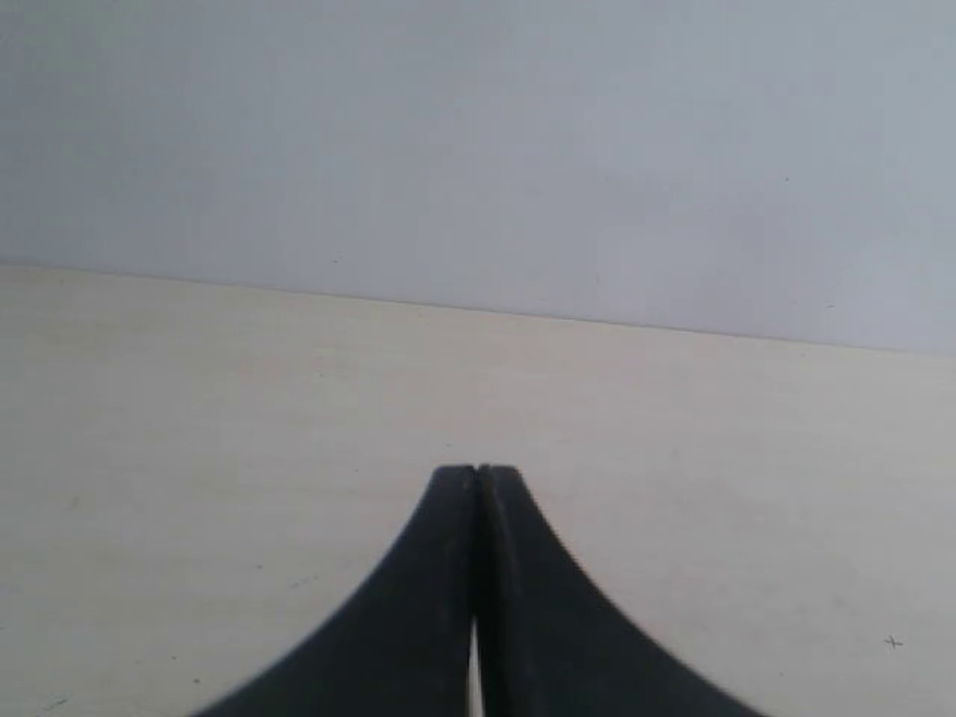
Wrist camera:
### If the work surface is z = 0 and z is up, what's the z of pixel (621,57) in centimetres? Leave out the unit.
24.9

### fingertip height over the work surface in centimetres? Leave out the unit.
21.1

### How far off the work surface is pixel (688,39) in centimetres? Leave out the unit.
27.1

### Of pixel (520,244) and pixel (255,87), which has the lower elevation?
pixel (520,244)

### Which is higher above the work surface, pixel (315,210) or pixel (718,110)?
pixel (718,110)

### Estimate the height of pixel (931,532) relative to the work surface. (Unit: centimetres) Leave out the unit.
0.0

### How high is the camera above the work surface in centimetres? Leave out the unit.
28.9

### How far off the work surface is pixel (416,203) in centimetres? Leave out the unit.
10.4

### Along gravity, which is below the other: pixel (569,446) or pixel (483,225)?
pixel (569,446)

